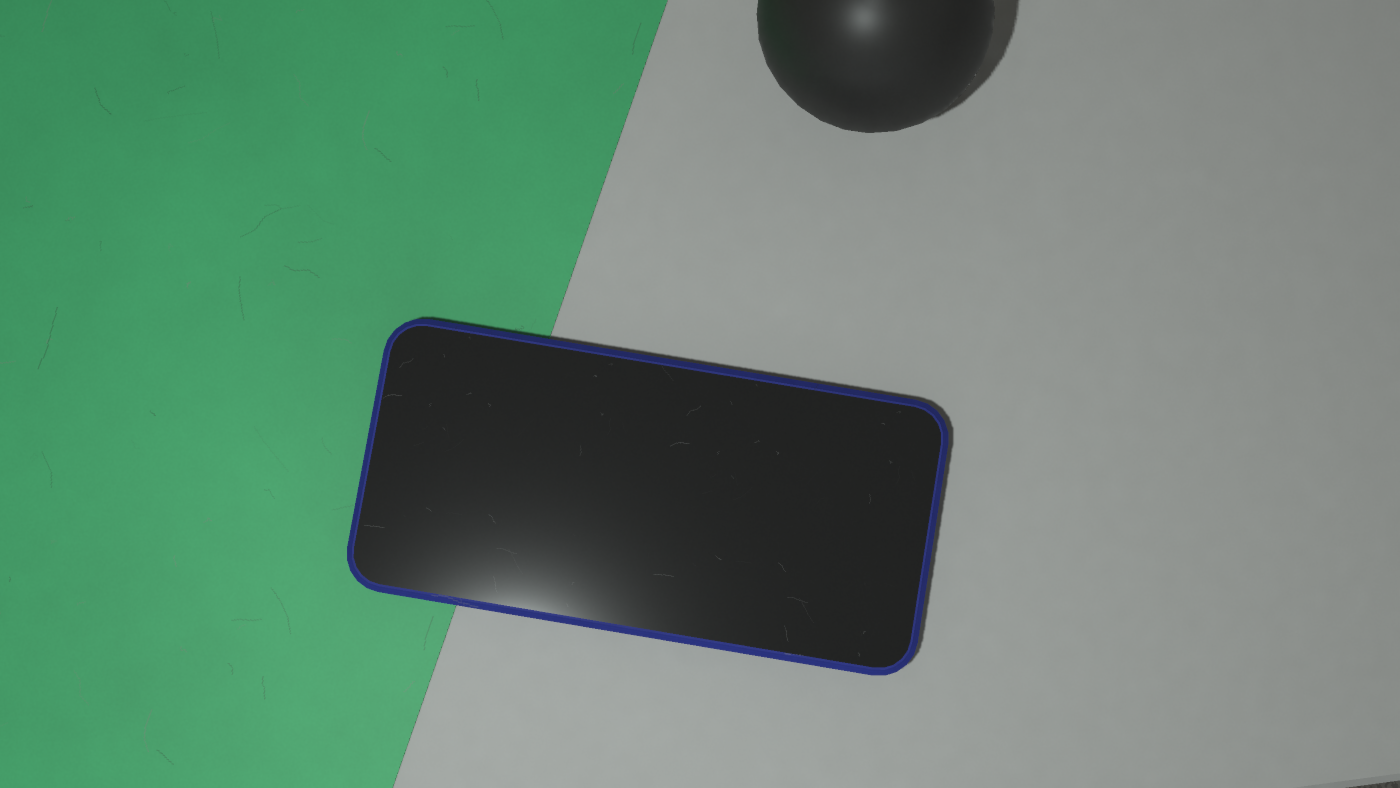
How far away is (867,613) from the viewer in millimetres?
446

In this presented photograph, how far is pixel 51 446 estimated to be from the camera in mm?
459

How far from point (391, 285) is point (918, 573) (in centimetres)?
15.0

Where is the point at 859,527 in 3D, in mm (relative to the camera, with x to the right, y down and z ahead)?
(39, 33, 448)

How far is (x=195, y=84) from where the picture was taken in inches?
18.43

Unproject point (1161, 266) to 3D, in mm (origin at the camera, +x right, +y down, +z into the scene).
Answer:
(116, -32, 464)

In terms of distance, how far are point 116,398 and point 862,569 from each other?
0.626 feet

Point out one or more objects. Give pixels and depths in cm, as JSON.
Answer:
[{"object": "phone", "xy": [649, 497], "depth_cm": 44.9}]

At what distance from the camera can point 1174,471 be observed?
45.8cm

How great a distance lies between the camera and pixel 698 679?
454 mm

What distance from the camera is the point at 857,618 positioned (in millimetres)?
446

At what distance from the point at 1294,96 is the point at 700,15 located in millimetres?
153

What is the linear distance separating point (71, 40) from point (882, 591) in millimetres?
248

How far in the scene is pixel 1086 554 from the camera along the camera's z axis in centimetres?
45.6

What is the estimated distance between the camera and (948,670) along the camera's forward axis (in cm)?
45.4
